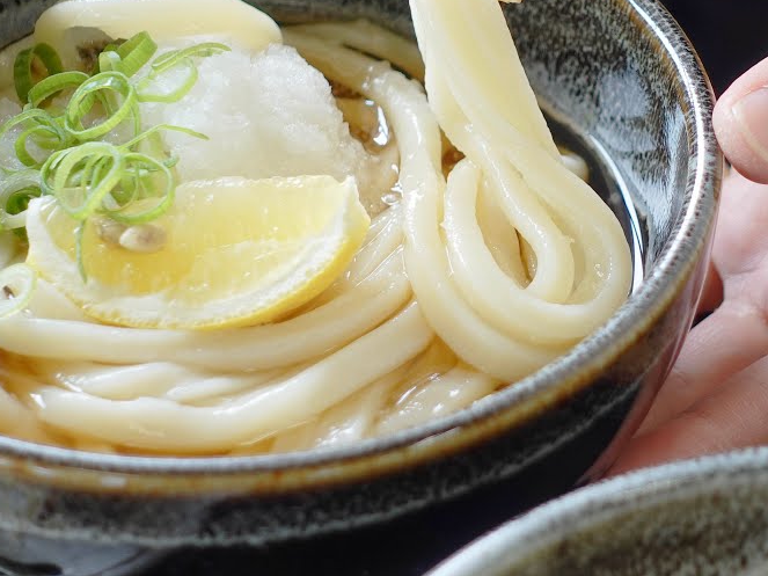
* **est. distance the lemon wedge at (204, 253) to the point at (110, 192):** 22 mm.
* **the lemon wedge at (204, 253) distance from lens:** 355 mm.
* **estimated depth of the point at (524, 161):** 386 mm.
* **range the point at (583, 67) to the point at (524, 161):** 31 mm.
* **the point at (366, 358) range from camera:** 357 mm.
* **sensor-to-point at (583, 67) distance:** 407 mm.
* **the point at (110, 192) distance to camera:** 363 mm.
